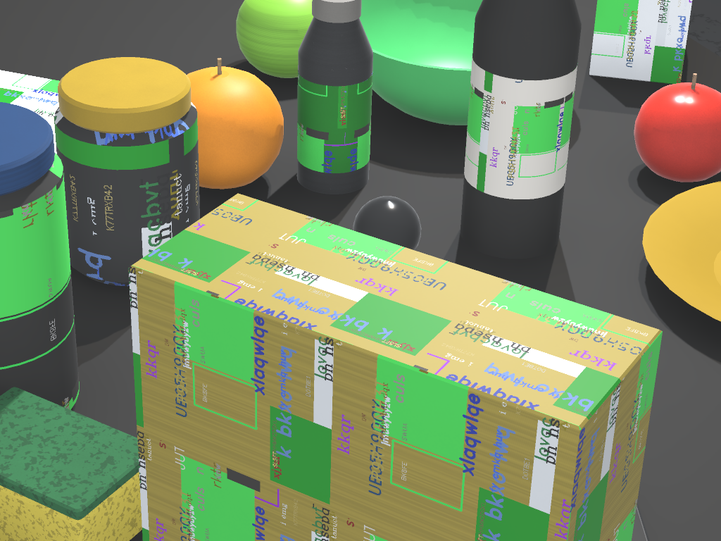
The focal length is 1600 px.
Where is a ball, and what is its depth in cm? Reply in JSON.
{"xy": [389, 221], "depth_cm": 91.5}
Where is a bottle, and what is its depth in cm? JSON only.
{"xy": [334, 100], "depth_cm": 97.9}
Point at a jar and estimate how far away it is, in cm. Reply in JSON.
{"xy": [126, 161], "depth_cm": 86.4}
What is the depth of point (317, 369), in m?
0.516
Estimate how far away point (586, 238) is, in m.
0.973
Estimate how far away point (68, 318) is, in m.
0.776
